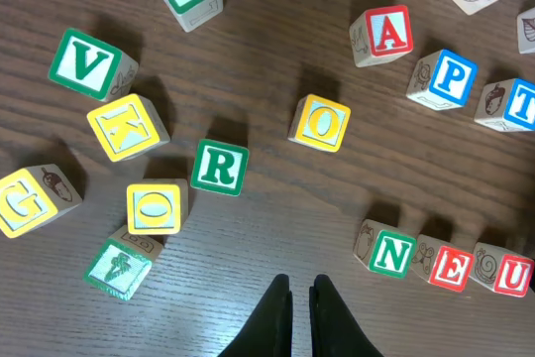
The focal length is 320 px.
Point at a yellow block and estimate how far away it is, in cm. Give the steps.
Location: (20, 207)
Edges: (0, 180), (34, 228)
Size in pixels = √((34 − 0)² + (228 − 180)²) = 59 px
Physical size ≈ 3.1 cm
Distance = focal length × physical size / size in pixels = 320 × 3.1 / 59 = 16.8 cm
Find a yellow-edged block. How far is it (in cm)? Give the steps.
Location: (125, 122)
Edges: (116, 101), (140, 154)
Size in pixels = √((140 − 116)² + (154 − 101)²) = 58 px
Physical size ≈ 3.2 cm
Distance = focal length × physical size / size in pixels = 320 × 3.2 / 58 = 17.7 cm
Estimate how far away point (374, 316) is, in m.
0.258
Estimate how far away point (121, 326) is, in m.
0.223
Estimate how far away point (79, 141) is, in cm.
20.4
